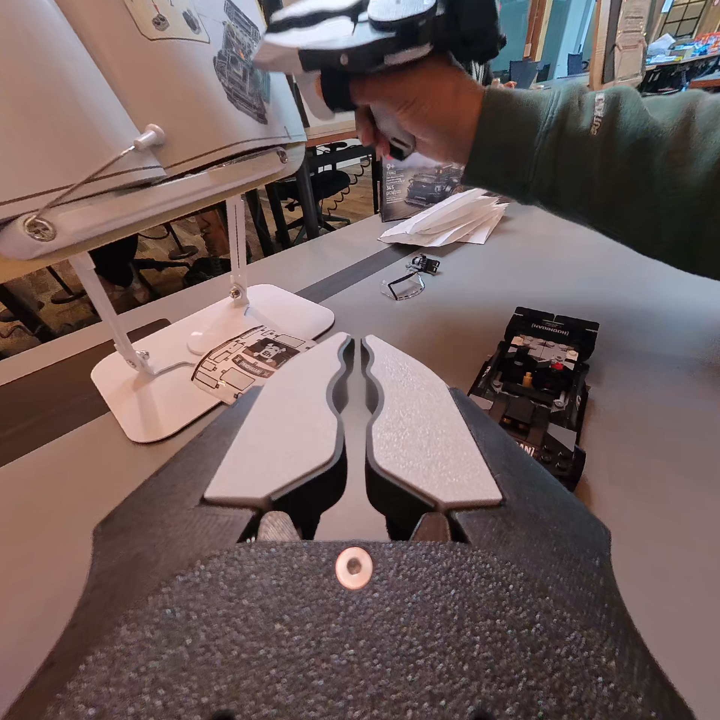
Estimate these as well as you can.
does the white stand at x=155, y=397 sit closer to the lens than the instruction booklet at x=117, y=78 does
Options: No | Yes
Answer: No
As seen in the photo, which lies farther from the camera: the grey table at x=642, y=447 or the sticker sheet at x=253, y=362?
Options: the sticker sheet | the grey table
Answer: the sticker sheet
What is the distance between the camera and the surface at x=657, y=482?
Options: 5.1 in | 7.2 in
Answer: 7.2 in
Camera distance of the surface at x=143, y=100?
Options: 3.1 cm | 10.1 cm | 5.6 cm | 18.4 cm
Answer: 18.4 cm
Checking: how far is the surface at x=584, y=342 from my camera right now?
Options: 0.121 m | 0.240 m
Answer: 0.240 m
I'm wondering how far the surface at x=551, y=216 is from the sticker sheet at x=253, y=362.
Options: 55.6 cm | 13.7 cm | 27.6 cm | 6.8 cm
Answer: 55.6 cm
